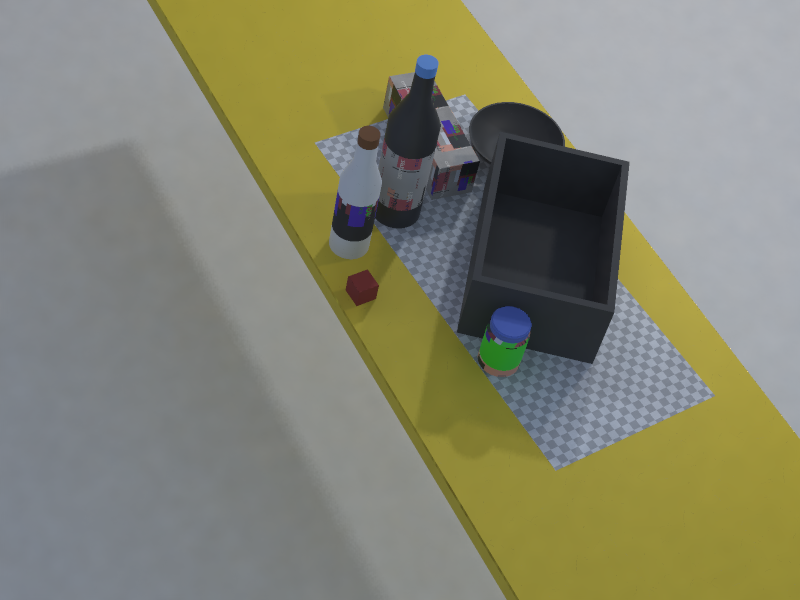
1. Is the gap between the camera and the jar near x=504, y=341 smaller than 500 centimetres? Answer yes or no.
Yes.
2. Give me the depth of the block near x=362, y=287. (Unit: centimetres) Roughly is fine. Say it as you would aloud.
Two hundred seven centimetres.
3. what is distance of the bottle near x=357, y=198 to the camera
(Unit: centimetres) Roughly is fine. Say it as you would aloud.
Two hundred four centimetres.
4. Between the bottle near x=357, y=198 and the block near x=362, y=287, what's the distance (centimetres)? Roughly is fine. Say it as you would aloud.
Thirteen centimetres.
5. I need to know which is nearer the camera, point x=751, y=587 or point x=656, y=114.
Point x=751, y=587.
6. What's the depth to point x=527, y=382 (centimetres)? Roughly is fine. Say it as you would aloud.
Two hundred five centimetres.
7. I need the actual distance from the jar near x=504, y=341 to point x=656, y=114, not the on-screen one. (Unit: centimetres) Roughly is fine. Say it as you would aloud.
One hundred fifty-two centimetres.
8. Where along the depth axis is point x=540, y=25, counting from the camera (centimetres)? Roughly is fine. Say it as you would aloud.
Three hundred forty-nine centimetres.
